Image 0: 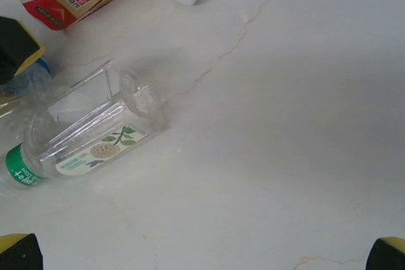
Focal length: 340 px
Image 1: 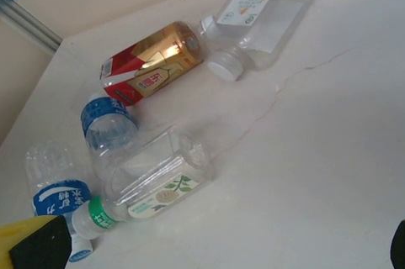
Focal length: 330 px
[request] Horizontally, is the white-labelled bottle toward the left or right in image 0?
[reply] left
